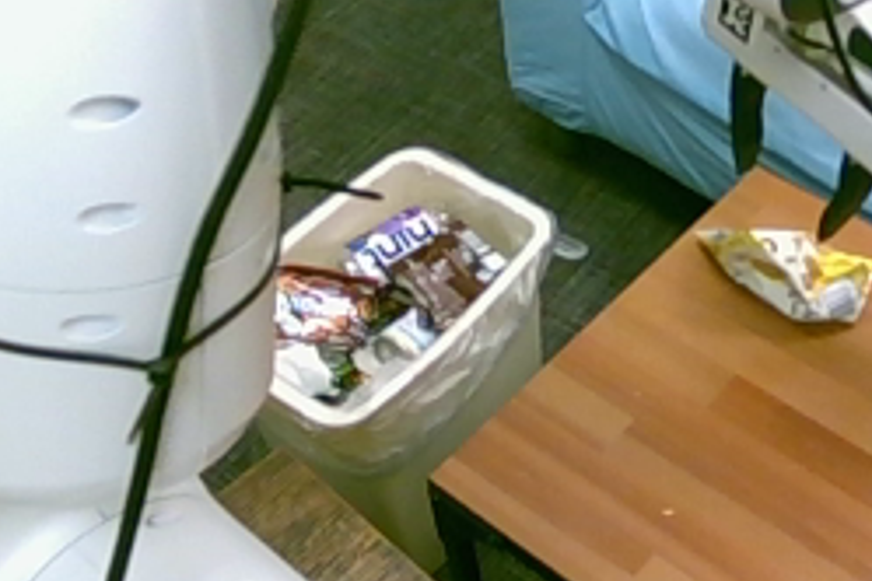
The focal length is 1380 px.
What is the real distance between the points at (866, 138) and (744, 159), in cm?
15.1
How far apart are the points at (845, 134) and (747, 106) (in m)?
0.110
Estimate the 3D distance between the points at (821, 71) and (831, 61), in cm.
1.2
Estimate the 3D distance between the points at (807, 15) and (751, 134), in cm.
25.2
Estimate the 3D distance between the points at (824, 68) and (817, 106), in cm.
2.9
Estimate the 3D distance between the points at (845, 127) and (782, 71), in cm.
6.4
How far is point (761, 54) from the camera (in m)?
0.941
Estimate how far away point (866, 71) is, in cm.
84.6
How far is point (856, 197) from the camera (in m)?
0.950
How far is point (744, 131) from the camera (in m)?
1.005
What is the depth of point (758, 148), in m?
1.016
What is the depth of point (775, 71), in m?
0.935
